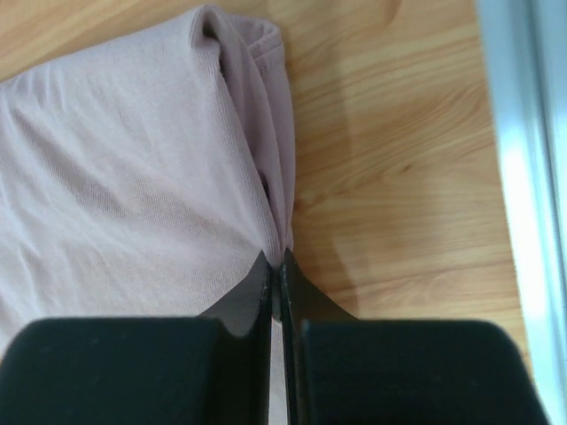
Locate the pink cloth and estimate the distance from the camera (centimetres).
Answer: x=133, y=195, 17 cm
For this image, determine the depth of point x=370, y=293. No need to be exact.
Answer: Around 16 cm.
